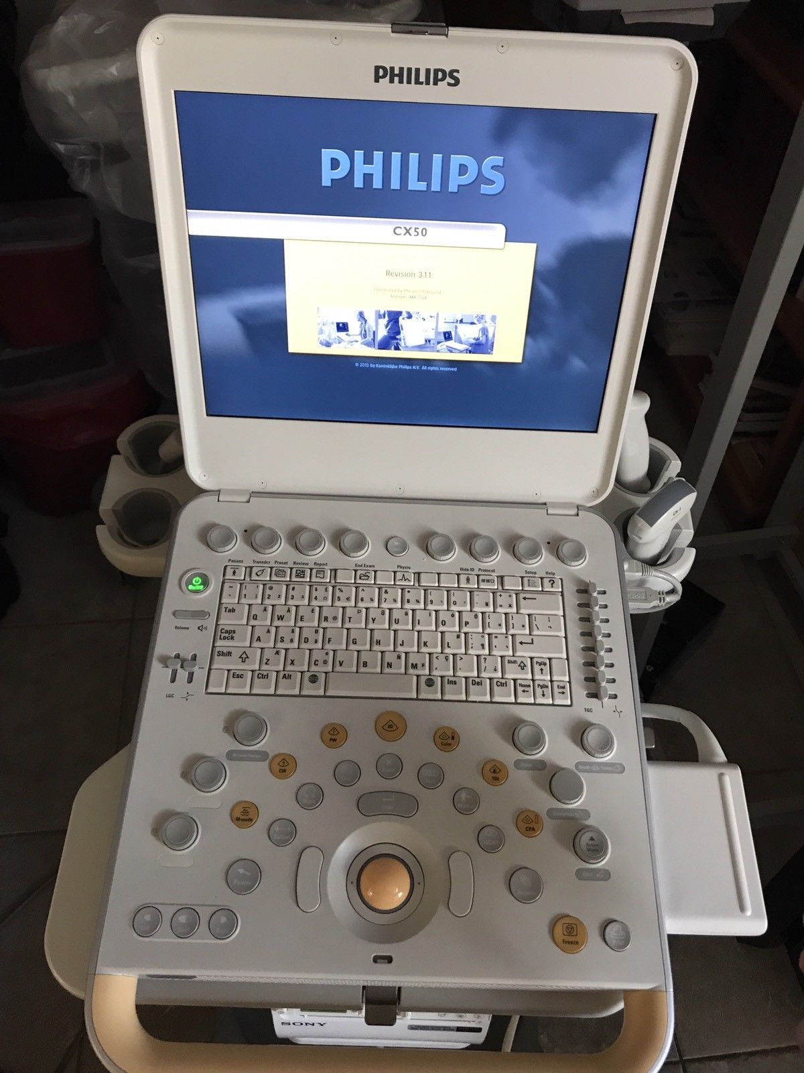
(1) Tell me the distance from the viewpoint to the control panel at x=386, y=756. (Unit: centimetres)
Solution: Estimated at 88.8 cm.
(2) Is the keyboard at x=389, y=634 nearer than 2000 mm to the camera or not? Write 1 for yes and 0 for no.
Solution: 1
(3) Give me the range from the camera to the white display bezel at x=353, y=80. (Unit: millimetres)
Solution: The camera is 850 mm from the white display bezel at x=353, y=80.
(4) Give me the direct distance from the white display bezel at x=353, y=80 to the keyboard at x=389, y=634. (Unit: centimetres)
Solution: Just about 40.9 cm.
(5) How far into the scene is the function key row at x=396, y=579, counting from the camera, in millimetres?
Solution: I'd estimate 980 mm.
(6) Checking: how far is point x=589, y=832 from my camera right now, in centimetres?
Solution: Estimated at 85.6 cm.
